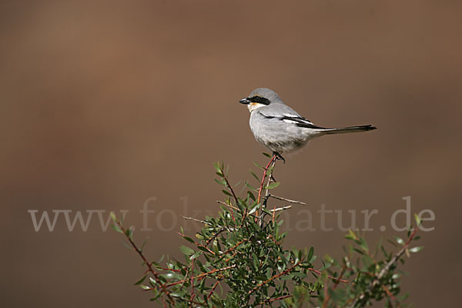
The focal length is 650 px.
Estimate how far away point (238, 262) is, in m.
1.239
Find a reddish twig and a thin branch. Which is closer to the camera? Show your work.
Reddish twig: pixel (199, 276), depth: about 119.2 cm
Thin branch: pixel (386, 268), depth: about 105.7 cm
Comparison: 105.7 < 119.2
Answer: thin branch
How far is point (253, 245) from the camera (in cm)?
124.3
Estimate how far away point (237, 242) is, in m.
1.229
